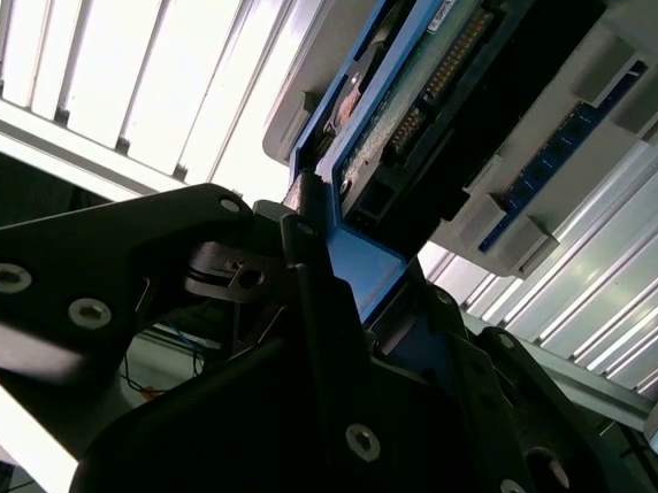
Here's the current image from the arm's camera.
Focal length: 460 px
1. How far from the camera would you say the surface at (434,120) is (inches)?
4.6 in, roughly.
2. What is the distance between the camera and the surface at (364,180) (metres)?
Estimated at 0.129 m.
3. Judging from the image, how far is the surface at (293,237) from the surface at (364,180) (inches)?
The distance is about 1.3 in.
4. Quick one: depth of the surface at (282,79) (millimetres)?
The depth is 274 mm.
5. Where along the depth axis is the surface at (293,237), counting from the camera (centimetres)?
Depth: 10.8 cm.
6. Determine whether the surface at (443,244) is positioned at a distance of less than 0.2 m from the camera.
no
